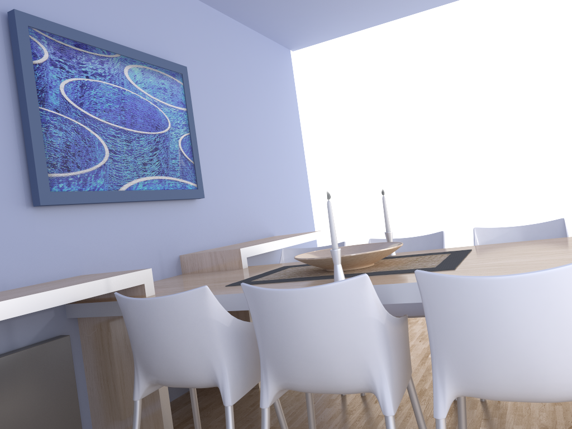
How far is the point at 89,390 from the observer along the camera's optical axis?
2.42 m

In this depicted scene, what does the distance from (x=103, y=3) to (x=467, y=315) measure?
2635 millimetres

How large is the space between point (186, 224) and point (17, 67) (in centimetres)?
137

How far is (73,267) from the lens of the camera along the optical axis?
244 centimetres

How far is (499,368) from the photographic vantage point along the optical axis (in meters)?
1.28

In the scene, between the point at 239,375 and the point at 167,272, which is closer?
the point at 239,375

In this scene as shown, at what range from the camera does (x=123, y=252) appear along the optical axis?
2744mm

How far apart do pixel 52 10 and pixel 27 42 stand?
0.34 m

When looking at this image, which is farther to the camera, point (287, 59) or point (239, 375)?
point (287, 59)

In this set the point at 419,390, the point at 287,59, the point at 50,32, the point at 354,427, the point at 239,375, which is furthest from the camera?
the point at 287,59

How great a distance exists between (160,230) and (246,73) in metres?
1.82

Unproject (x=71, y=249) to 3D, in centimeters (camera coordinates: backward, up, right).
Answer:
(-245, -18, -106)

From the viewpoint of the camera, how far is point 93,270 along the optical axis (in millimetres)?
2551

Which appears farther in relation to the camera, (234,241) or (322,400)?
(234,241)

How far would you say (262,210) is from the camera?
13.7 ft

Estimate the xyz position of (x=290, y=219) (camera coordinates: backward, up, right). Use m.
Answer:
(-4.64, -0.05, 0.04)

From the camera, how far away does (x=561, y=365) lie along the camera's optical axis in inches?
48.4

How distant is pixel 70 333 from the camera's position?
7.81 ft

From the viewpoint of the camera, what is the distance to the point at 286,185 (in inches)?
183

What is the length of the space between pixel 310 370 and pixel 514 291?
2.13ft

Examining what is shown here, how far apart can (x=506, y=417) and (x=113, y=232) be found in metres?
2.13

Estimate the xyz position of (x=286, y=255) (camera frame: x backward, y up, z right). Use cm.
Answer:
(-322, -27, 1)

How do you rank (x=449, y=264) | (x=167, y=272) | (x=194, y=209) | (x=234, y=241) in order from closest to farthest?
1. (x=449, y=264)
2. (x=167, y=272)
3. (x=194, y=209)
4. (x=234, y=241)
